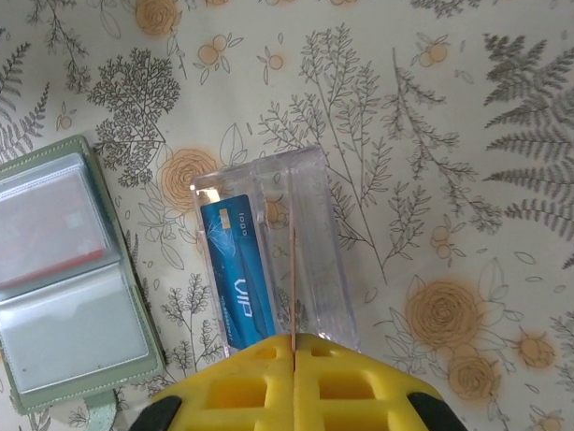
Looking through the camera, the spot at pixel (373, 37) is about 21.2 centimeters away.
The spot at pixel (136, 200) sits 23.1 centimeters from the camera.
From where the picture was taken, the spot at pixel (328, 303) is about 22.1 centimeters away.
